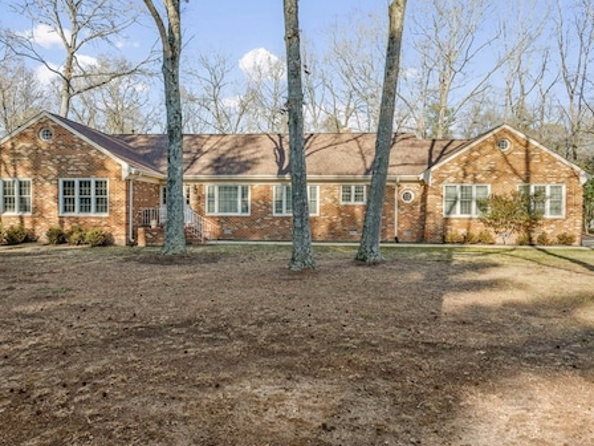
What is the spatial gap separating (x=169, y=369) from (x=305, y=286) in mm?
4544

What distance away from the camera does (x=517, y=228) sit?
18089mm

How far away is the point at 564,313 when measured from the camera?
6515mm

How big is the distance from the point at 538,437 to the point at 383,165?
29.2 ft

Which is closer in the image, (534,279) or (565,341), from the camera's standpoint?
(565,341)

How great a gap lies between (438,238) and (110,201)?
13.3 meters

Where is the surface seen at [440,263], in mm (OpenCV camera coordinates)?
(3874, 1086, 11925)

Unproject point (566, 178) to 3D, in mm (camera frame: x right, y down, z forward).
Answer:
(10817, -1795, 17854)

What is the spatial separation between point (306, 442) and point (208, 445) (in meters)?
0.63

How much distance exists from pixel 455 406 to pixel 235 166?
17.5 metres

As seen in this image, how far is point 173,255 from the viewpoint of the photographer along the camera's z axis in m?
12.5

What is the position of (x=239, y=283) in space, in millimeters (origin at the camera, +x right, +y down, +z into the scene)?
(-1136, 1179, 8510)

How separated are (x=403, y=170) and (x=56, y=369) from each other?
17.2 metres

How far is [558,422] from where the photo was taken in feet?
10.6

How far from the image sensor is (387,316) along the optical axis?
20.2 feet

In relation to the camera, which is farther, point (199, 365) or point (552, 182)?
point (552, 182)

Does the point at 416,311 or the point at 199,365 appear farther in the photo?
the point at 416,311

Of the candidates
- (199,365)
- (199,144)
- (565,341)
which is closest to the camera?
(199,365)

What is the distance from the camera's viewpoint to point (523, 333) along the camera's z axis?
5.48 metres

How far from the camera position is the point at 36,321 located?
18.3 feet

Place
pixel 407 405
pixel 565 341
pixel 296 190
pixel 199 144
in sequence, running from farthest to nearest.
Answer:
pixel 199 144 > pixel 296 190 > pixel 565 341 > pixel 407 405

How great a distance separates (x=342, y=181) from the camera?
62.6 ft

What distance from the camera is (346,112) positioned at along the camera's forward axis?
33.0 m
